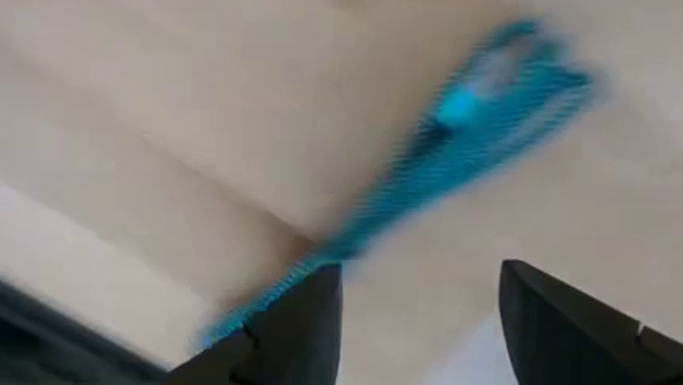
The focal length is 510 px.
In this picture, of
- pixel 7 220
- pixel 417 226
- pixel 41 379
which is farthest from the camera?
pixel 41 379

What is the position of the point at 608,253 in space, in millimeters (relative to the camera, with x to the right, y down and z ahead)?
(84, 19, 155)

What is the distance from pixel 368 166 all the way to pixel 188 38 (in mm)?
62

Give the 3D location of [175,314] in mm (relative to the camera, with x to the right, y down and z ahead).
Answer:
(-62, 46, 195)

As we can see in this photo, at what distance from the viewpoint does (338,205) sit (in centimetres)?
16.2

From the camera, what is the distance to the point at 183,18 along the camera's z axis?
0.141 metres

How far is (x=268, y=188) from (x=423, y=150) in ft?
0.165

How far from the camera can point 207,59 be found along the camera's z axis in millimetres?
145

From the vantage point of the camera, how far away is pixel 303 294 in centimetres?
8.7

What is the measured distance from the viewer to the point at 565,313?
0.076 meters

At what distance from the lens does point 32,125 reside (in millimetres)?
164

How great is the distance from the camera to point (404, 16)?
0.430ft

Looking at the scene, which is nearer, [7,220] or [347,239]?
[347,239]

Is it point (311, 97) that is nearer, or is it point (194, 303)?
point (311, 97)

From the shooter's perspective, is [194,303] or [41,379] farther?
[41,379]

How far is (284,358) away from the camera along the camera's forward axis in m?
0.065

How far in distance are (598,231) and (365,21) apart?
94 mm

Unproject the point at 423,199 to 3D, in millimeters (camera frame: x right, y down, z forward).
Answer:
(25, 2, 152)

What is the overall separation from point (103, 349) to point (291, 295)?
159 mm

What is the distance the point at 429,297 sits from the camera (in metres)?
0.173

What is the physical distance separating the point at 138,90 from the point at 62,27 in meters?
0.026

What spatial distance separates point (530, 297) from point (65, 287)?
17.7 cm

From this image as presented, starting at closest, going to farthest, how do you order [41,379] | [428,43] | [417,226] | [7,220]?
[428,43]
[417,226]
[7,220]
[41,379]
